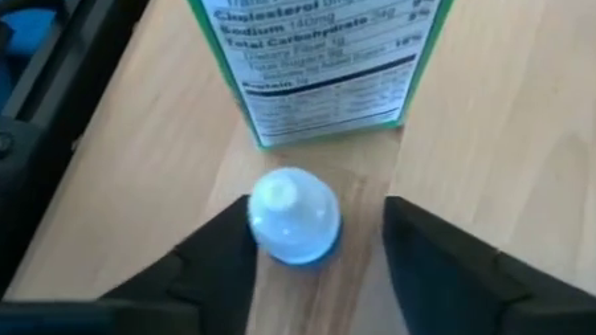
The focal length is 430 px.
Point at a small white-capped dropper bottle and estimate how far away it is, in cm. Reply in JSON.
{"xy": [294, 209], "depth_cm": 8.5}
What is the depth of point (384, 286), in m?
0.107
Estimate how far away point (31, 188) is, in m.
0.128
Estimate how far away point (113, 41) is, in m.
0.148
